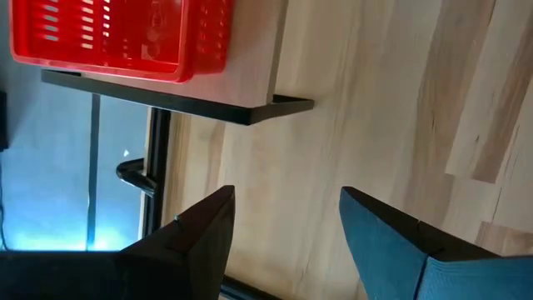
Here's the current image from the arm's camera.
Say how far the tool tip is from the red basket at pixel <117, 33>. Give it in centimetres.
22.4
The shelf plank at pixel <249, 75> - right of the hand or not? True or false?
False
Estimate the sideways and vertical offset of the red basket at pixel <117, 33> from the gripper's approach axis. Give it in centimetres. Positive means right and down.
(-14.3, -7.3)
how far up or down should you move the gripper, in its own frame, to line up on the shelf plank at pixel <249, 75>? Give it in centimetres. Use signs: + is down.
-4.1
